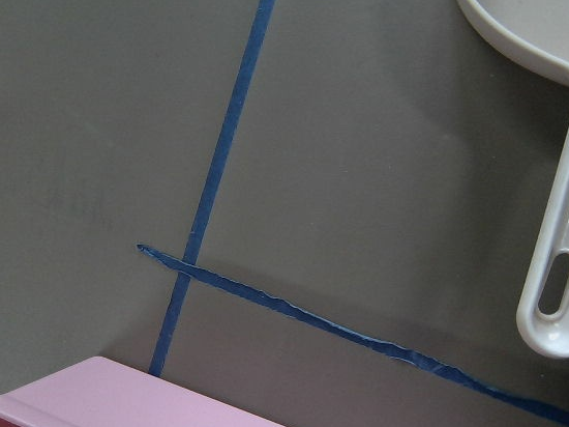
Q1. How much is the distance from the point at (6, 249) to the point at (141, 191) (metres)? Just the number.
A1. 0.123

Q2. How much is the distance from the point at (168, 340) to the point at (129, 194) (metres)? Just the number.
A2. 0.108

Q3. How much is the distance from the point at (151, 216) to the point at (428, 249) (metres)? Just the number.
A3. 0.192

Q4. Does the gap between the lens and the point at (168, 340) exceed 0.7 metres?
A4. No

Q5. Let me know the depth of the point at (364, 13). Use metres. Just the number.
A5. 0.303

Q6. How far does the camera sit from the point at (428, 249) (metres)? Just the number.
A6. 0.304

